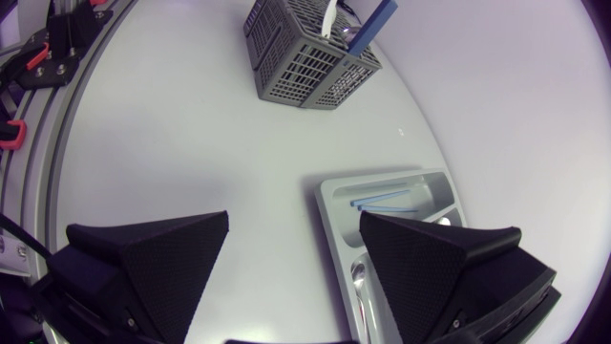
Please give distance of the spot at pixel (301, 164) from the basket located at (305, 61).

The distance separating the spot at pixel (301, 164) and the basket located at (305, 61) is roughly 128 millimetres.

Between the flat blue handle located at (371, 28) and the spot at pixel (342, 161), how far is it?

The Euclidean distance from the spot at pixel (342, 161) to the flat blue handle located at (371, 28) measures 192 millimetres.

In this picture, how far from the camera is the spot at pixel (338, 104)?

The spot at pixel (338, 104) lies at roughly 350 millimetres from the camera.

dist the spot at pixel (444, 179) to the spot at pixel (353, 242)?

The Euclidean distance from the spot at pixel (444, 179) to the spot at pixel (353, 242) measures 302 millimetres.

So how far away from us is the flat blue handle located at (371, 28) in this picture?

The flat blue handle located at (371, 28) lies at roughly 204 millimetres from the camera.

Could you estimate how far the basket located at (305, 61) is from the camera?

From the lens, the basket located at (305, 61) is about 242 millimetres away.

